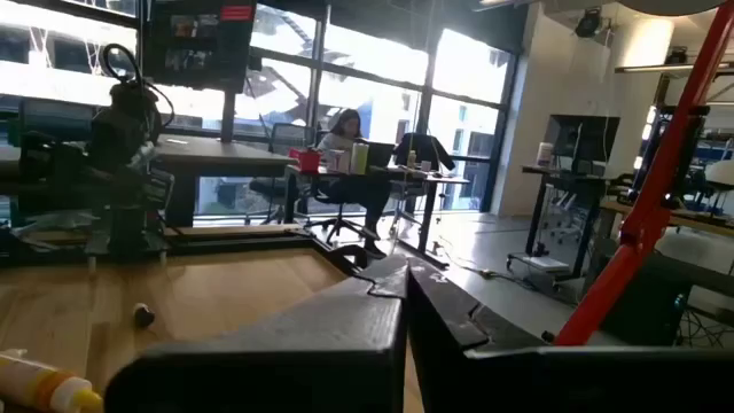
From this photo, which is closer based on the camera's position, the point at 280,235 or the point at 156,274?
the point at 156,274

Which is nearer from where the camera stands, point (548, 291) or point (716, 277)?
point (716, 277)

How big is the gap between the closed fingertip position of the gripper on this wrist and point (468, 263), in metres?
3.487

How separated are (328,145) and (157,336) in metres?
2.728

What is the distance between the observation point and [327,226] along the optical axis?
3591mm

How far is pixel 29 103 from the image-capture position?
8.289ft

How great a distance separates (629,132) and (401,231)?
3620 mm

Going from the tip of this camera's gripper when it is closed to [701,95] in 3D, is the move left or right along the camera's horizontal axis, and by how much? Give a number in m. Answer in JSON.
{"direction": "right", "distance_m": 0.254}

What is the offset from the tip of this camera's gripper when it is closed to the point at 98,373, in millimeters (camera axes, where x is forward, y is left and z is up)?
(285, 306, -161)

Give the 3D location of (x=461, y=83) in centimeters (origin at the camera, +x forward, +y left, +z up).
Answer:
(471.6, -110.8, 155.5)

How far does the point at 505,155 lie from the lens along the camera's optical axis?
517.9 cm

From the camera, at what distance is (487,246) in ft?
13.320

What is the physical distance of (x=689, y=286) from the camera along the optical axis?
2.309 meters

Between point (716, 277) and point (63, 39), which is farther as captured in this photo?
point (63, 39)

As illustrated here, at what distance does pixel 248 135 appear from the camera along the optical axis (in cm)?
352.8

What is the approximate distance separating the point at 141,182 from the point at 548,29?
18.513ft

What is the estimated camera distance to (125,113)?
0.543 metres

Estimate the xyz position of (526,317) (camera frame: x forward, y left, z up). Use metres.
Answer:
(2.616, -1.077, -0.785)

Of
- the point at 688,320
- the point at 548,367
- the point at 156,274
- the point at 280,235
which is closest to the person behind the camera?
the point at 548,367

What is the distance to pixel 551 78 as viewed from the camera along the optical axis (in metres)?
5.126

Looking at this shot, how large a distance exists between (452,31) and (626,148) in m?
2.873

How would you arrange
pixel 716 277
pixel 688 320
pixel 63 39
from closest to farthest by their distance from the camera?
pixel 716 277 < pixel 688 320 < pixel 63 39

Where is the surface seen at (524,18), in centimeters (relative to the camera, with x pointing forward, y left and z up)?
(485.3, -197.5, 245.3)

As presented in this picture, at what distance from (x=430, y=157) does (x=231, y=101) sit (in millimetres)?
2321

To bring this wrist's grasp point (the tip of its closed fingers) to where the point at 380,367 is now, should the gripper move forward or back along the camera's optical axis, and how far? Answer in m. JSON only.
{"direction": "back", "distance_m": 0.074}

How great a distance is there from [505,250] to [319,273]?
362.1 centimetres

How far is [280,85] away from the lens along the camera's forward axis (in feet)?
11.762
